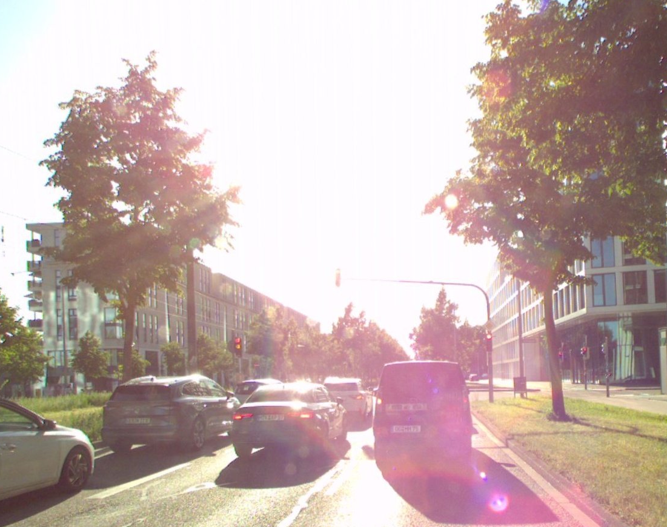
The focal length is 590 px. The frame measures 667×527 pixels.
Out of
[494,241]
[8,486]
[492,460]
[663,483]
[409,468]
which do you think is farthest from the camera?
[494,241]

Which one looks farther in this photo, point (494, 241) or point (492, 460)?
point (494, 241)

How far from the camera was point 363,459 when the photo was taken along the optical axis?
1023 cm

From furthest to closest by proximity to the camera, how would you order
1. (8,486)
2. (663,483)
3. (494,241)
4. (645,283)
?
1. (645,283)
2. (494,241)
3. (8,486)
4. (663,483)

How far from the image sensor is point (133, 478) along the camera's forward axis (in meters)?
9.26

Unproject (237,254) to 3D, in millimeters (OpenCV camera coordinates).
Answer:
(-2665, -176, 18045)

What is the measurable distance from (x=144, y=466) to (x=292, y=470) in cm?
297

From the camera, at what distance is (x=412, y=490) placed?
23.7 ft

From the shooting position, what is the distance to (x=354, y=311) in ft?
241

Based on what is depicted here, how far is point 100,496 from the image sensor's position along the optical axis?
7938 millimetres

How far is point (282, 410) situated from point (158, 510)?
401 centimetres

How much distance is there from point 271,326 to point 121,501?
6767 cm

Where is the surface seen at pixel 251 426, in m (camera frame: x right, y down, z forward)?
(-1.45, 2.91, 10.65)

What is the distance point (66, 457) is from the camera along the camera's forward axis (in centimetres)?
833

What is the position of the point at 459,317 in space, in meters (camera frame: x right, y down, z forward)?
(15.78, 6.53, 71.29)

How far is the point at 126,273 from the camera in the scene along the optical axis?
1628 centimetres

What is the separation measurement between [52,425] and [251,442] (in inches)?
139

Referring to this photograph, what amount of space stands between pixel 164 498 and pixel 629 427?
10.7 meters

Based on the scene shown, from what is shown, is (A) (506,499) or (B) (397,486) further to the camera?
(B) (397,486)

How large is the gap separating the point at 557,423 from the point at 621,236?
527 centimetres

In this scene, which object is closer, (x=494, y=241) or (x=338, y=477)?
(x=338, y=477)

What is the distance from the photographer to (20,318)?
1156 inches

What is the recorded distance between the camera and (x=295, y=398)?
10.9m
